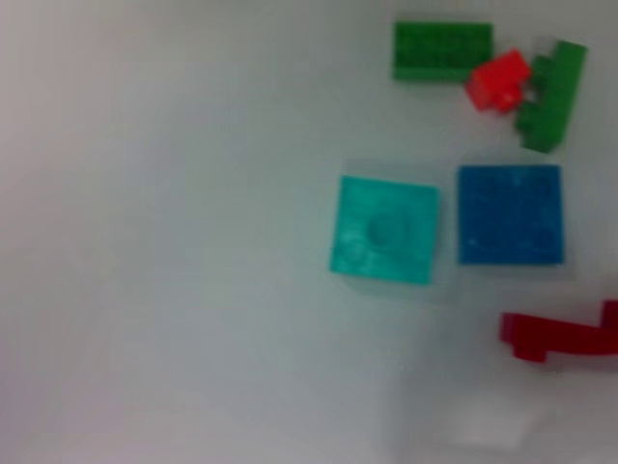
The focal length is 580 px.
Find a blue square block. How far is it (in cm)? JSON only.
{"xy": [509, 203], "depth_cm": 18.5}
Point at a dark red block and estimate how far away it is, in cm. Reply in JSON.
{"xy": [494, 84], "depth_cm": 18.4}
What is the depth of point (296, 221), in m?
0.198
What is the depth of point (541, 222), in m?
0.184
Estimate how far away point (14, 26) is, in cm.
21.2
